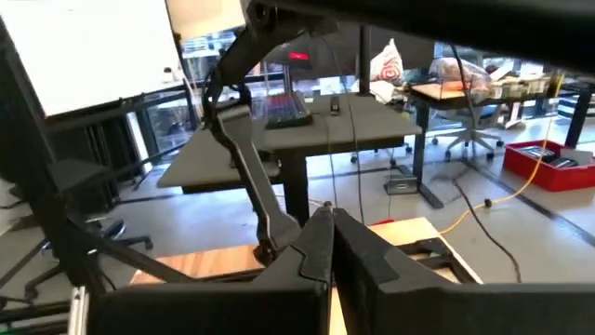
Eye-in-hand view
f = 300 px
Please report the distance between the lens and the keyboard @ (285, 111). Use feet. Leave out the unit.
3.4
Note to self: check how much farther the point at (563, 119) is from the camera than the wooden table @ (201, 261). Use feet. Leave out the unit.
8.2
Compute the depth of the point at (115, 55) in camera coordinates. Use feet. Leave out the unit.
7.6
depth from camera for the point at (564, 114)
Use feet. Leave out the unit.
10.6
